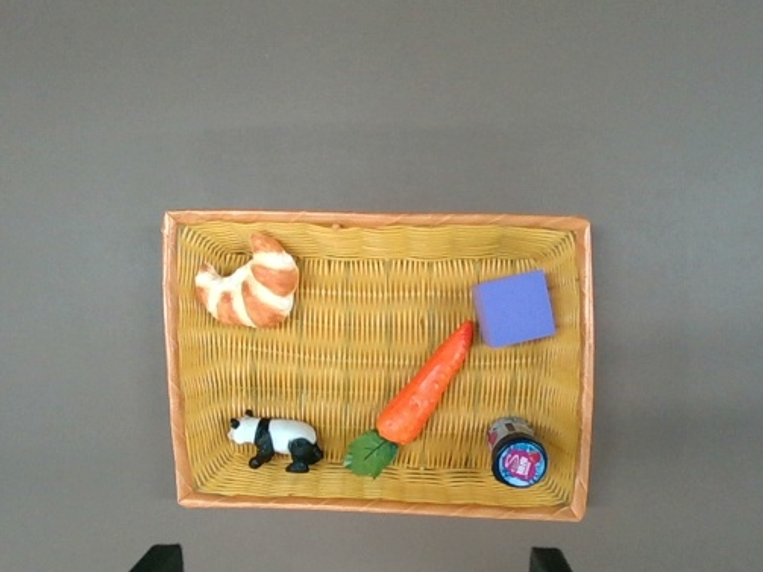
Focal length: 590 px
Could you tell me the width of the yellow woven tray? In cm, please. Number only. 27.8
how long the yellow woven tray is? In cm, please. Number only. 39.8
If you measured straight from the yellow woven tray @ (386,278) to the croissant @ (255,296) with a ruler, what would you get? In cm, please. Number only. 13.2
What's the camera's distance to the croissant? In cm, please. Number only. 56.0
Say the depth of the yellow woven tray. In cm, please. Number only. 59.9
